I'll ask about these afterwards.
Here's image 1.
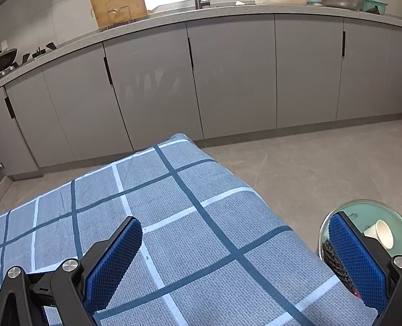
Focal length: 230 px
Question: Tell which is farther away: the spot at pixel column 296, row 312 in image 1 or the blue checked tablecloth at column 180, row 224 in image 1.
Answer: The blue checked tablecloth at column 180, row 224 in image 1 lies farther out.

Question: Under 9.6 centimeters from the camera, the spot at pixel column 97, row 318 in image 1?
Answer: nope

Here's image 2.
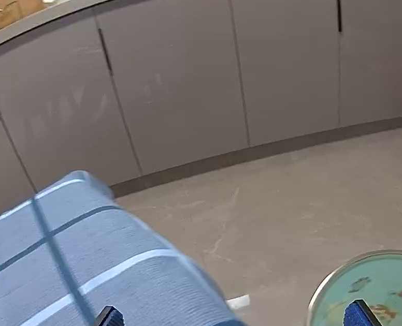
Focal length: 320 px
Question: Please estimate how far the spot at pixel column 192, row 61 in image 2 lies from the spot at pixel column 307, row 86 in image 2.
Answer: Best guess: 45.6 centimeters.

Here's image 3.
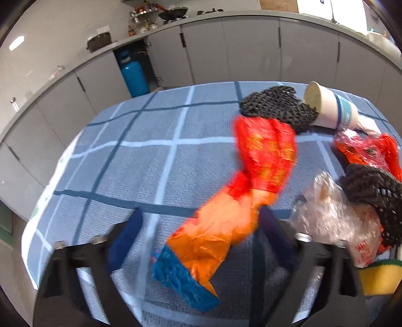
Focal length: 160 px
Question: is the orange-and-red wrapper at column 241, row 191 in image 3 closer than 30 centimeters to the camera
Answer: yep

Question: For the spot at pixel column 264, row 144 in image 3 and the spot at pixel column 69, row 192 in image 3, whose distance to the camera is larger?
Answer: The more distant is the spot at pixel column 69, row 192 in image 3.

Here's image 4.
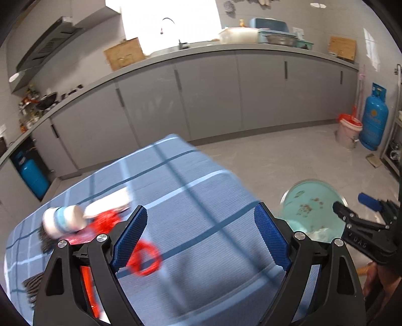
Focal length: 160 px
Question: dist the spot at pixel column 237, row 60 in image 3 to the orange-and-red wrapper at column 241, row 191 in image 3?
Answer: Approximately 126.7 centimeters.

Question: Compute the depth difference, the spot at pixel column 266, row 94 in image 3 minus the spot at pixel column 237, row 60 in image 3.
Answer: Something like -78.2 centimeters.

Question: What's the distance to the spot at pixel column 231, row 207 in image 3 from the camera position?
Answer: The spot at pixel column 231, row 207 in image 3 sits about 11.0 centimeters away.

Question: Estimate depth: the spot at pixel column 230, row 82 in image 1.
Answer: Somewhere near 112.9 centimeters.

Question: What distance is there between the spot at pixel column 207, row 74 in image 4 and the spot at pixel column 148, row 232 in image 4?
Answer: It comes to 102.7 centimeters.

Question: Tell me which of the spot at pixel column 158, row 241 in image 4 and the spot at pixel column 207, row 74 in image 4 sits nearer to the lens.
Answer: That's the spot at pixel column 158, row 241 in image 4.

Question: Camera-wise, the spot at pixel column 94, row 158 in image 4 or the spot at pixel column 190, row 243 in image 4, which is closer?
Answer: The spot at pixel column 190, row 243 in image 4, I think.

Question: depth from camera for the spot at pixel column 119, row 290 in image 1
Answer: Somewhere near 26.2 centimeters.

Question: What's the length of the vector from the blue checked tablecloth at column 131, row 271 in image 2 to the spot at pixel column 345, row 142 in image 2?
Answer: My estimate is 129.7 centimeters.

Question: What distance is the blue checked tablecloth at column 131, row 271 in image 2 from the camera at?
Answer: It's 26.4 centimeters away.

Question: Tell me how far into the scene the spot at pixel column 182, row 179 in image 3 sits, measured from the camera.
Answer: 18.8 centimeters or so.

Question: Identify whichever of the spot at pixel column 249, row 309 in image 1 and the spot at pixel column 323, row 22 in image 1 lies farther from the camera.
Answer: The spot at pixel column 323, row 22 in image 1 is the more distant one.

